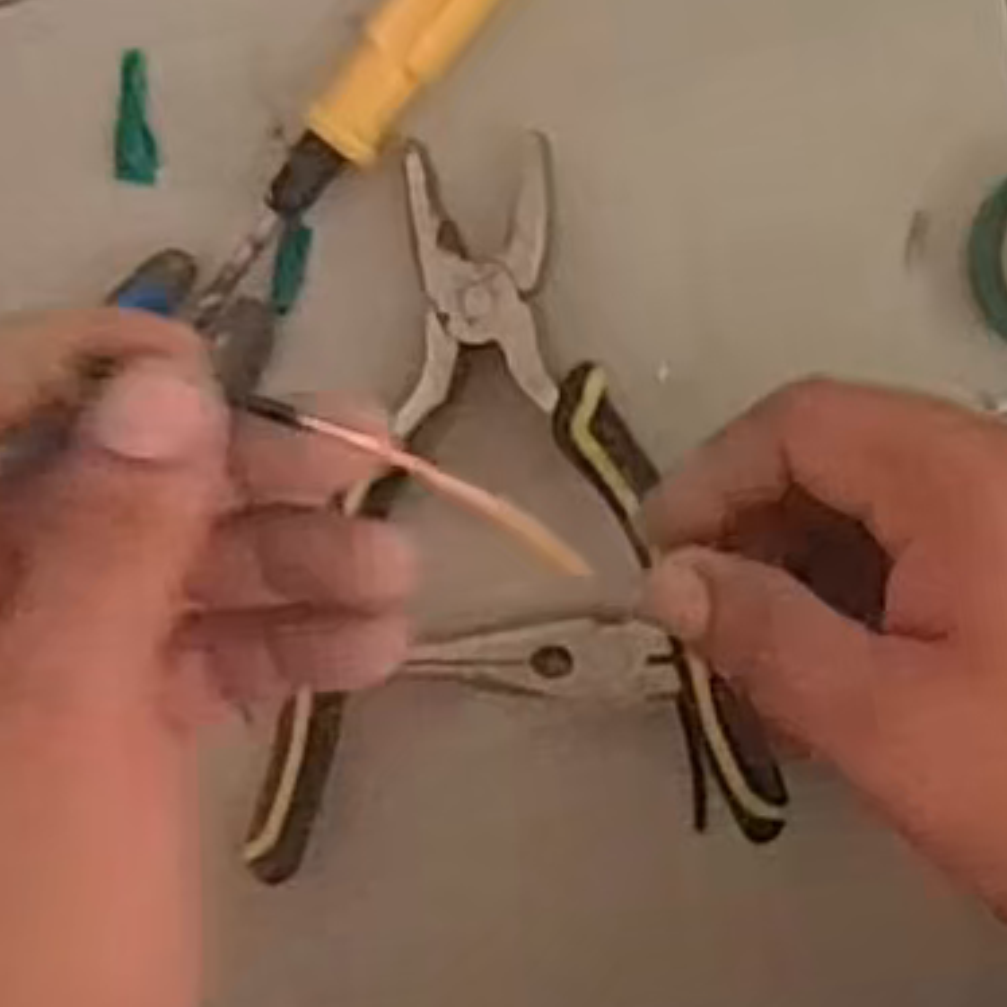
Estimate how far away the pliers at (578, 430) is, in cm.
48.3
